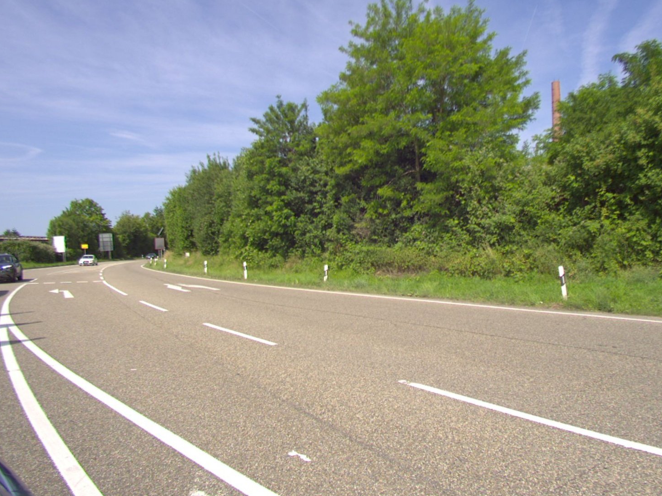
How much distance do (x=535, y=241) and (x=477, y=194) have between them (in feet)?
9.62

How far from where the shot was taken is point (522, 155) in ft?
67.0

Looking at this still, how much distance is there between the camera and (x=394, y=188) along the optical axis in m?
20.9

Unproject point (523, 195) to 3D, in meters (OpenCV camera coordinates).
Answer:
(6.79, -1.81, 15.59)

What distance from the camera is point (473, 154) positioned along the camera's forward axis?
18426mm

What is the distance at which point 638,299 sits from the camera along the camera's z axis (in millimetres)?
10327

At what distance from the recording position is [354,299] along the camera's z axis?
1461cm

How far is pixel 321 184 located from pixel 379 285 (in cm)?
946

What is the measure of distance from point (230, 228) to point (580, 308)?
2823 cm

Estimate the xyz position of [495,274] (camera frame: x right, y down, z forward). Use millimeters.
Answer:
(5733, 909, 15454)

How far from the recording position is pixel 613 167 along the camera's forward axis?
536 inches

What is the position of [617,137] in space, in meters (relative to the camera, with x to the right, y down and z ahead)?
(9.12, -3.42, 13.90)

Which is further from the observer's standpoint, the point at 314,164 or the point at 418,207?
the point at 314,164

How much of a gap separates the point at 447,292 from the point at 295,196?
13683 mm

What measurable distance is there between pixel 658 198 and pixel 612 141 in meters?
2.18

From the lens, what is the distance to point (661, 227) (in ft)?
40.9

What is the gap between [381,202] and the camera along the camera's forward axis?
70.7 ft

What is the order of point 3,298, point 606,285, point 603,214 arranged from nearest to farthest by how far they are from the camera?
point 606,285, point 603,214, point 3,298

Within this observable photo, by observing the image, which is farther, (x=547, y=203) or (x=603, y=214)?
(x=547, y=203)

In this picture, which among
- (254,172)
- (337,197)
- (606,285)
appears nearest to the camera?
(606,285)

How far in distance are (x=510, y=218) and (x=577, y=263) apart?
270 cm

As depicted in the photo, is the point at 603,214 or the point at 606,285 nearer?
the point at 606,285

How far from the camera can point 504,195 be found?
1696 cm
